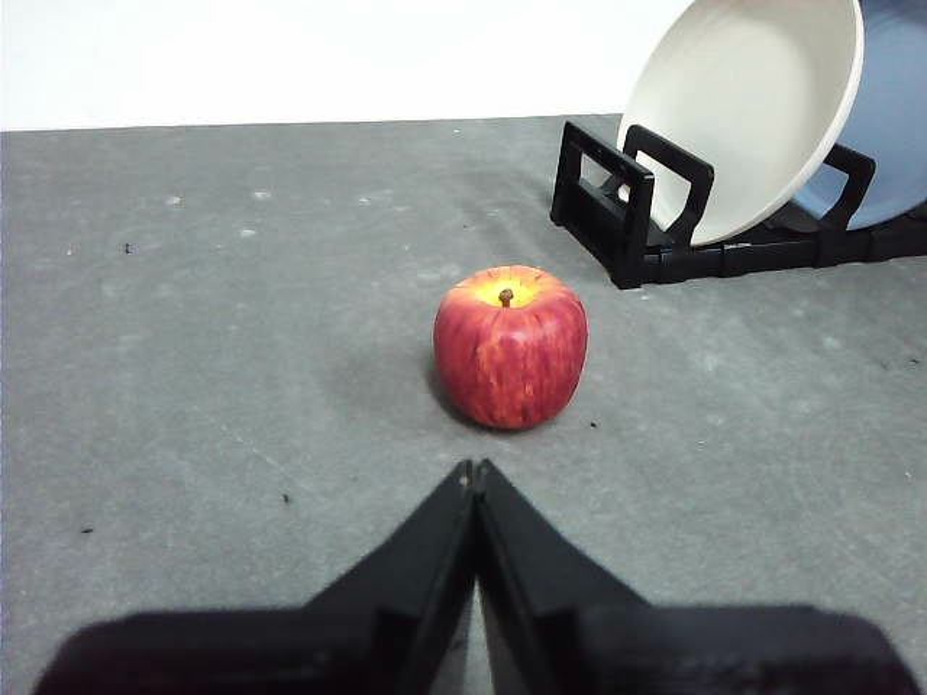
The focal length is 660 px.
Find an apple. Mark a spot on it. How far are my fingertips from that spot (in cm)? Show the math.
Where the fingertips would meet: at (473, 480), depth ≈ 13.3 cm
Apple: at (512, 345), depth ≈ 27.7 cm
Ahead = object depth - fingertip depth = 27.7 - 13.3 = 14.4 cm
Right of the fingertips ≈ 1.6 cm
Down from the fingertips ≈ -2.8 cm
Straight-line distance = sqrt(ahead^2 + right^2 + down^2) = sqrt(14.4^2 + 1.6^2 + (-2.8)^2) = 14.8 cm
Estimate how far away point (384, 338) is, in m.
0.374
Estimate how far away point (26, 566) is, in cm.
23.6
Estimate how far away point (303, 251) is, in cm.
45.7
